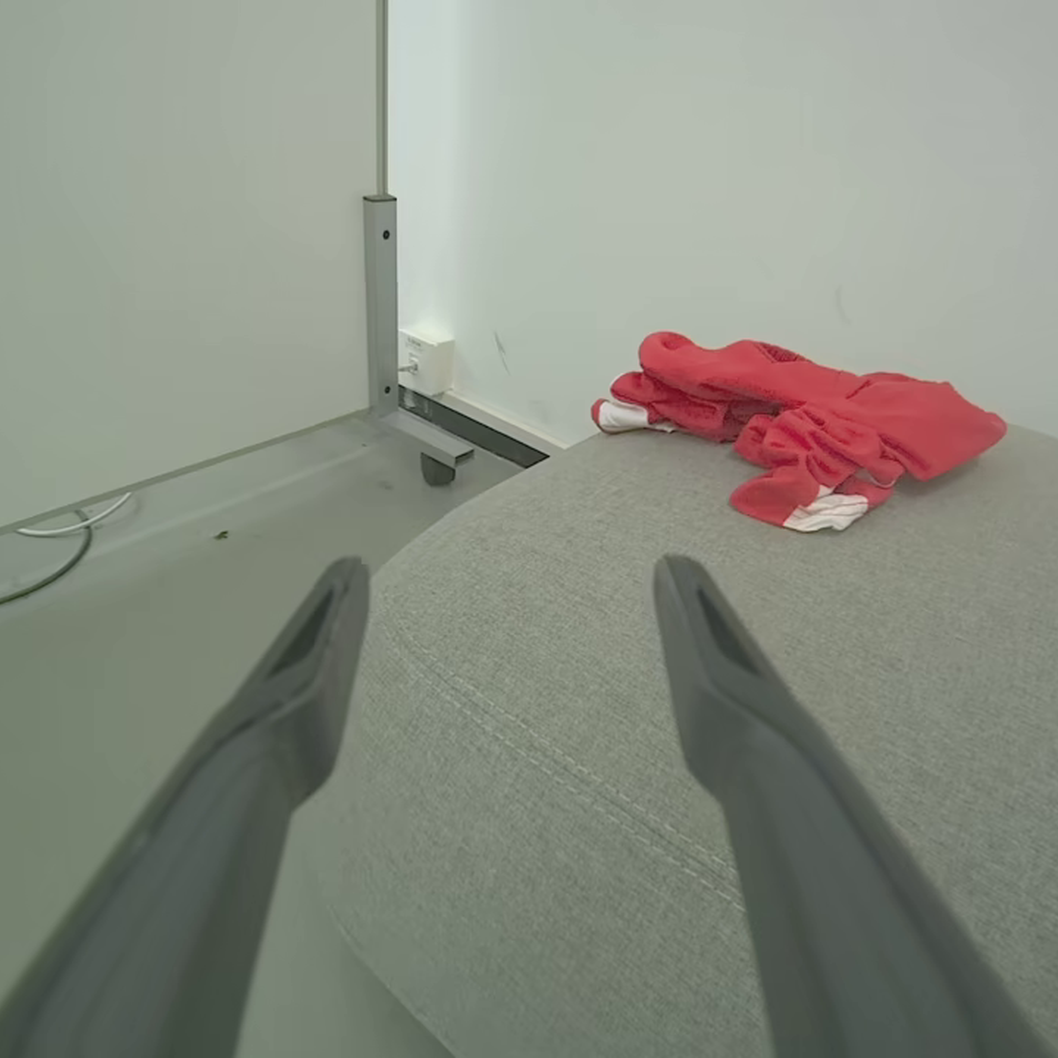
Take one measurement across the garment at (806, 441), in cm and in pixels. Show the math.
Actual span ≈ 20.0 cm
Edges: (610, 398), (943, 472)
Apparent span = √((943 - 610)² + (472 - 398)²) = 341 px
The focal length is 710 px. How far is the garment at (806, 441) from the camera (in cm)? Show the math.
Distance from the camera = focal length × actual span / apparent span = 710 × 20.0 / 341 = 41.6 cm
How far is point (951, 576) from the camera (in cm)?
33.2
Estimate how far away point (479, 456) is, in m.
1.125
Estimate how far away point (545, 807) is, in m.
0.280
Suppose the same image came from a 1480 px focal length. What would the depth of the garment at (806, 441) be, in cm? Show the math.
Distance from the camera = focal length × actual span / apparent span = 1480 × 20.0 / 341 = 86.8 cm
